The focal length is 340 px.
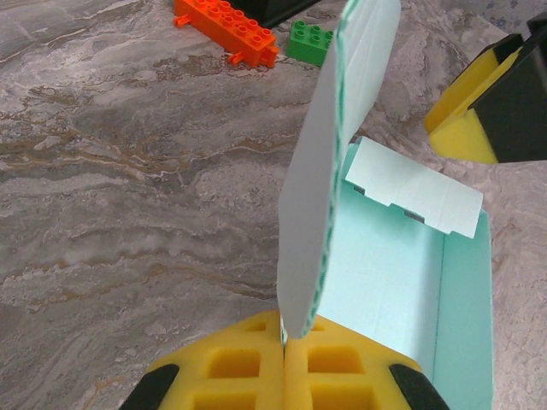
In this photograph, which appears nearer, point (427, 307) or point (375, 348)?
point (375, 348)

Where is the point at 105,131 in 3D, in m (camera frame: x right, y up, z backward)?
(-0.122, 0.052, -0.235)

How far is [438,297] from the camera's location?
9.34 inches

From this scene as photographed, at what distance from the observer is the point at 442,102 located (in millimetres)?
243

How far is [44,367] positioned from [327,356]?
16.1cm

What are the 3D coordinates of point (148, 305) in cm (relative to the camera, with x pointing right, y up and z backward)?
(-7.3, -5.6, -18.8)

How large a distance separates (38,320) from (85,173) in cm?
9.2

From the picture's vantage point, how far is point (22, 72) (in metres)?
0.24

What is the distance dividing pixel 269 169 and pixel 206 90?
91 millimetres

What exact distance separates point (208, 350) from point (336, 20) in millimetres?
413

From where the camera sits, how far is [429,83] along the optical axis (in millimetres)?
379

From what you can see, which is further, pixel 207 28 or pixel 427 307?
pixel 207 28

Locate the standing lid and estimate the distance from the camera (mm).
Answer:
(318,188), 59 mm

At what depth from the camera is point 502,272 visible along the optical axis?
0.27 metres

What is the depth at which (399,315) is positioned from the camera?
22.3 centimetres

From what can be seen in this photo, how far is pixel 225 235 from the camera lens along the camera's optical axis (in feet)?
0.73

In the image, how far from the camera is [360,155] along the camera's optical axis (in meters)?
0.23

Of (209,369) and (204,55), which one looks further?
(204,55)
